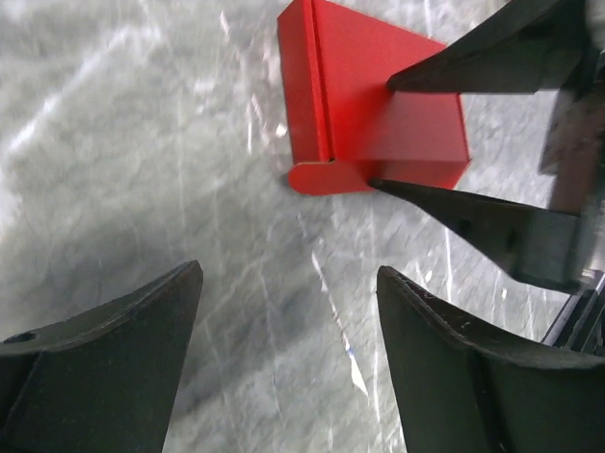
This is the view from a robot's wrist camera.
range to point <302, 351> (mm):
189
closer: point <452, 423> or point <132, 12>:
point <452, 423>
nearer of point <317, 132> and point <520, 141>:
point <317, 132>
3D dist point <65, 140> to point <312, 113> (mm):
103
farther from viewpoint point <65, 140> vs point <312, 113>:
point <312, 113>
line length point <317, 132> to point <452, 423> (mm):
135
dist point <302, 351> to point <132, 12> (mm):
171
